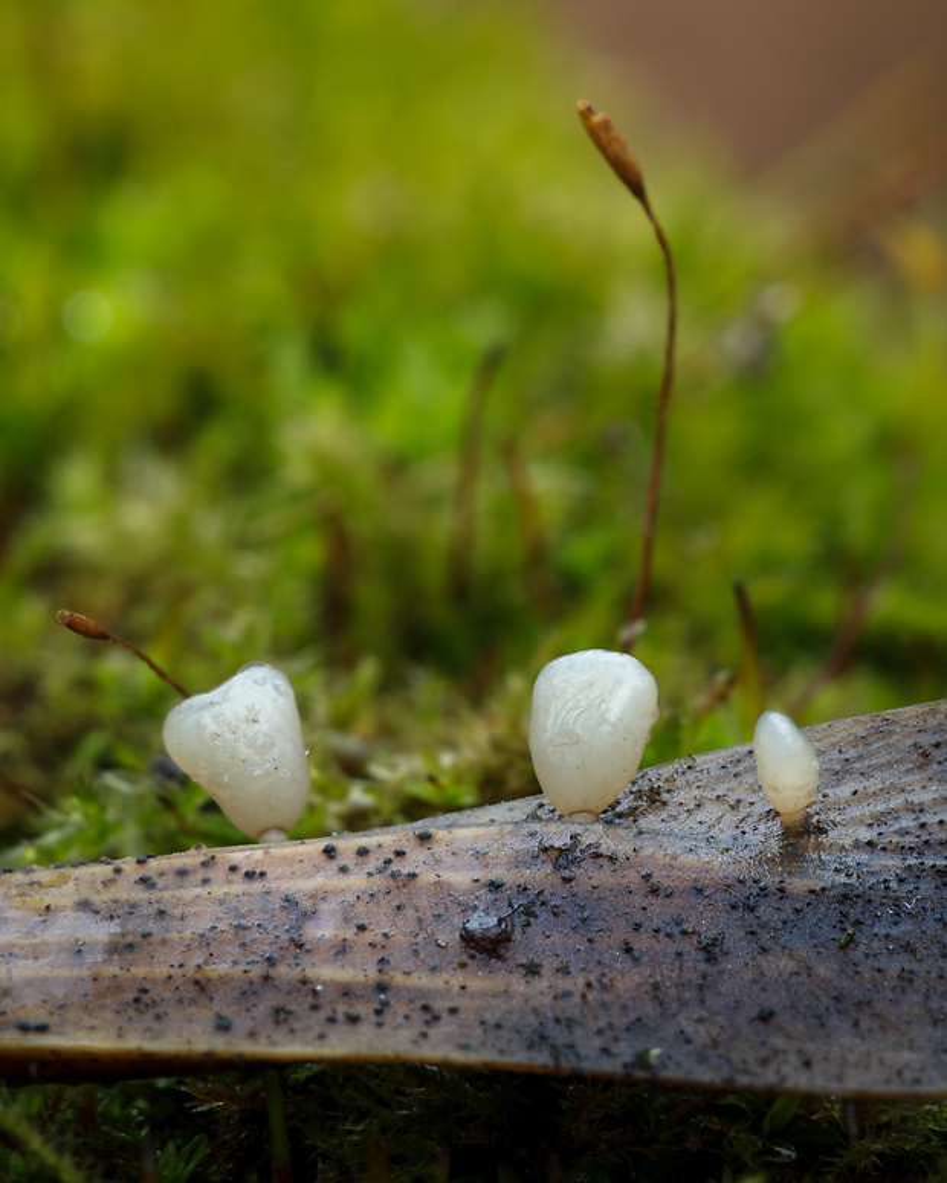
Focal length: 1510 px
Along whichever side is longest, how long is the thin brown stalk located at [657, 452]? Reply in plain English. The maximum extent of the thin brown stalk located at [657, 452] is roughly 14 mm.
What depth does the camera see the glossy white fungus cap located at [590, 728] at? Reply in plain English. The glossy white fungus cap located at [590, 728] lies at roughly 35 mm from the camera.
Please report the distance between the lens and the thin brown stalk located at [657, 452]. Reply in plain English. The distance between the lens and the thin brown stalk located at [657, 452] is 43 mm.
